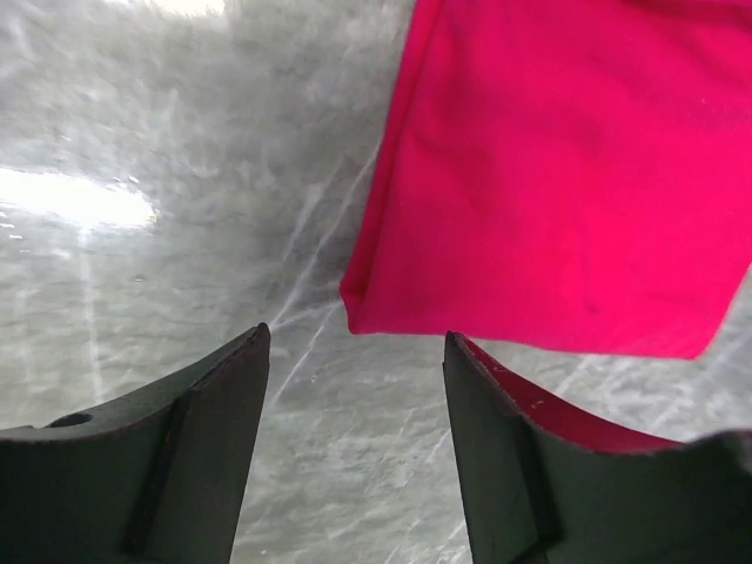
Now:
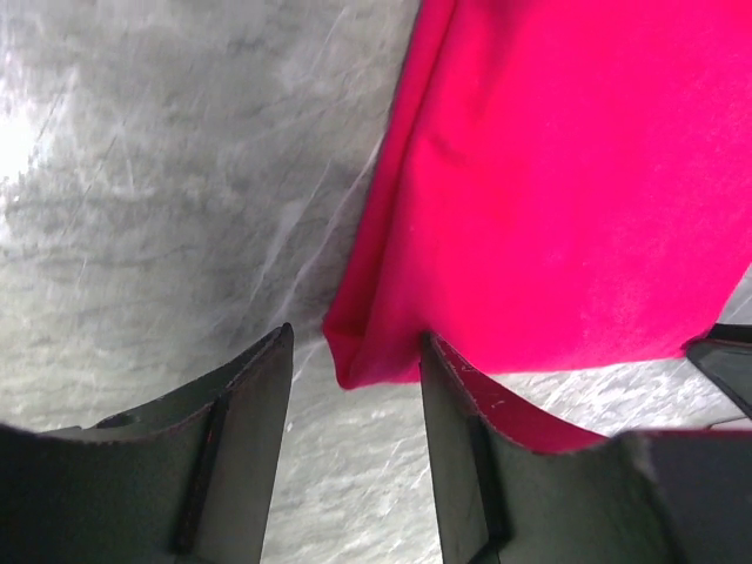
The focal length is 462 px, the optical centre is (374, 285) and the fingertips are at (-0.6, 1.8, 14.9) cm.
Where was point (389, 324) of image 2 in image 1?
[389, 284]
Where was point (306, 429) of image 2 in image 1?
[327, 383]
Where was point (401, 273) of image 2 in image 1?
[397, 242]
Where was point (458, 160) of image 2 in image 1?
[436, 154]
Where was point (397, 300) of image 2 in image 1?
[393, 267]
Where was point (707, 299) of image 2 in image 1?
[709, 299]
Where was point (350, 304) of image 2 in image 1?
[359, 270]
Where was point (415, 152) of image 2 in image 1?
[403, 147]
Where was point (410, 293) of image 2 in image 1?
[404, 261]
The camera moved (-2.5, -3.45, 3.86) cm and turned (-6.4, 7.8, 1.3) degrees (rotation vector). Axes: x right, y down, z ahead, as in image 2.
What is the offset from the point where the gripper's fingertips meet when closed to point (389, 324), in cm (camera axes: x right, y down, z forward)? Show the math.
Match in image 1: (389, 284)
Lens distortion: small
Without the rotation = (389, 284) rotated by (6.4, -7.8, -1.3) degrees = (325, 232)
Disparity in y = 232 - 324 = -92 px
Pixels from centre = 232 - 285 = -53 px
Depth = (focal length * move down - pixels from centre * move ahead) / disparity = (462 * (-3.45) - (-53) * 3.86) / (-92) = (-1593.9 - (-204.58)) / (-92) = -1389.32 / (-92) = 15.1 cm
Right of the camera = (x - centre x) * depth / focal length = (389 - 374) * 15.1 / 462 = 0.5 cm
Down from the camera = (y - centre y) * depth / focal length = (324 - 285) * 15.1 / 462 = 1.3 cm
From the fingertips = (right, down, depth) - fingertips = (0.5, 1.3, 15.1) - (-0.6, 1.8, 14.9) = (1.1, -0.5, 0.2) cm
Between the fingers? yes
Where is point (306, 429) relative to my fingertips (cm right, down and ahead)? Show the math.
Match in image 1: (327, 383)
Lens distortion: small
Without the rotation = (327, 383) rotated by (6.4, -7.8, -1.3) degrees = (265, 333)
Disparity in y = 333 - 429 = -96 px
Pixels from centre = 333 - 285 = 48 px
Depth = (focal length * move down - pixels from centre * move ahead) / disparity = (462 * (-3.45) - 48 * 3.86) / (-96) = (-1593.9 - 185.28) / (-96) = -1779.18 / (-96) = 18.5 cm
Right of the camera = (x - centre x) * depth / focal length = (306 - 374) * 18.5 / 462 = -2.7 cm
Down from the camera = (y - centre y) * depth / focal length = (429 - 285) * 18.5 / 462 = 5.8 cm
From the fingertips = (right, down, depth) - fingertips = (-2.7, 5.8, 18.5) - (-0.6, 1.8, 14.9) = (-2.1, 4.0, 3.6) cm
Between the fingers? no
